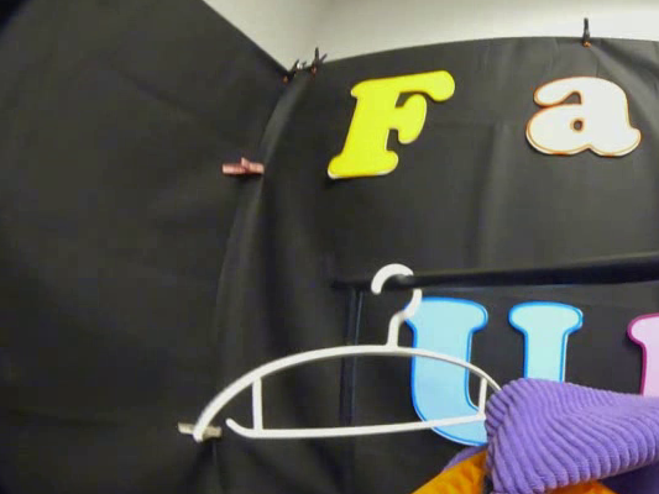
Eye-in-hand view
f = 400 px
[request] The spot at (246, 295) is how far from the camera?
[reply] 99.6 cm
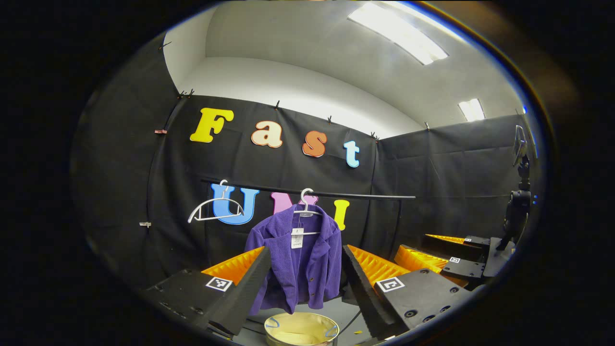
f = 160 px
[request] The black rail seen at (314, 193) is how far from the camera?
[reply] 54.8 cm
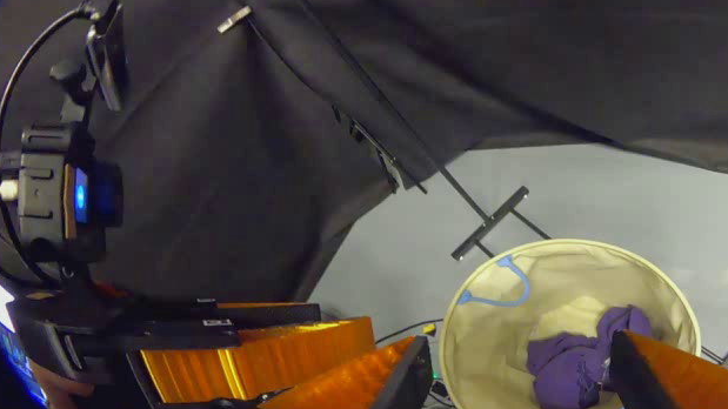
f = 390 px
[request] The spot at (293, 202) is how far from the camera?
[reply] 122.9 cm
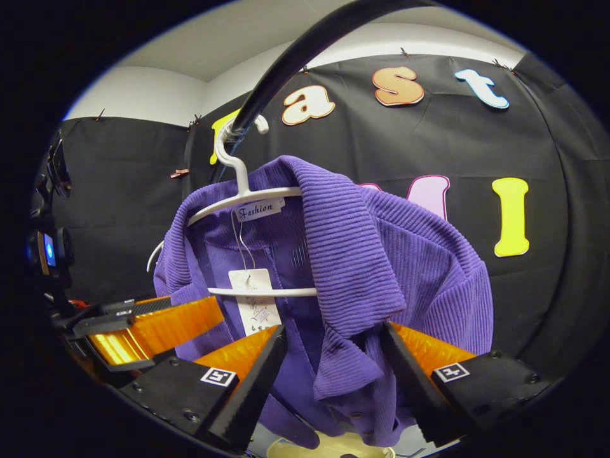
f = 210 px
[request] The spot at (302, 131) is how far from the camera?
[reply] 69.7 cm
